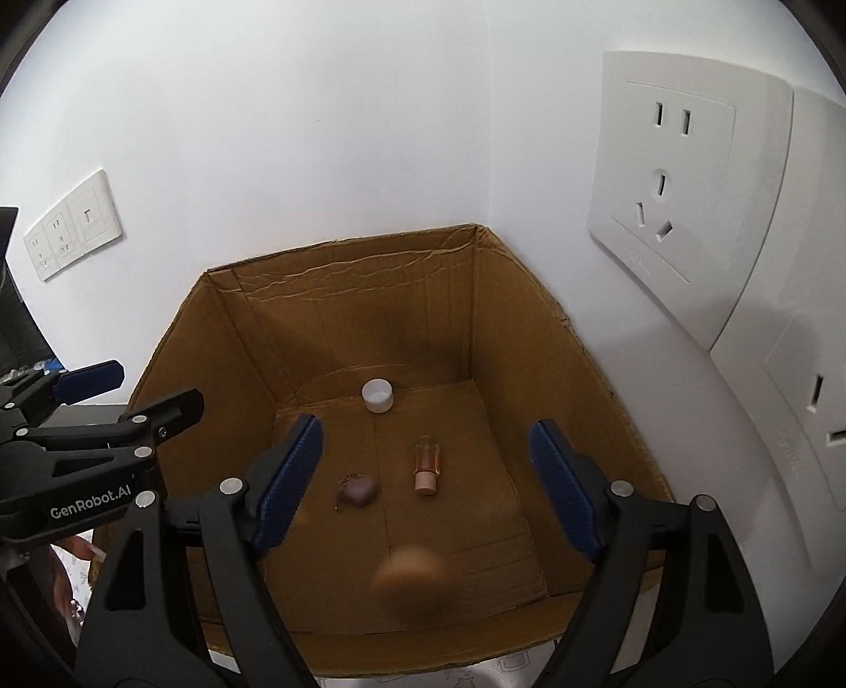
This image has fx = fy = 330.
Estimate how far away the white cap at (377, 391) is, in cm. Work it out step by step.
Physical size ≈ 4.2 cm
Opposite edges: (377, 378), (377, 413)
Size in pixels = 413 - 378 = 35 px
Distance = focal length * physical size / size in pixels = 330 * 4.2 / 35 = 39.6 cm
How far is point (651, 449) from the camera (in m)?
0.111
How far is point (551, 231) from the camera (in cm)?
18.3
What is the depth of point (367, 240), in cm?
28.1
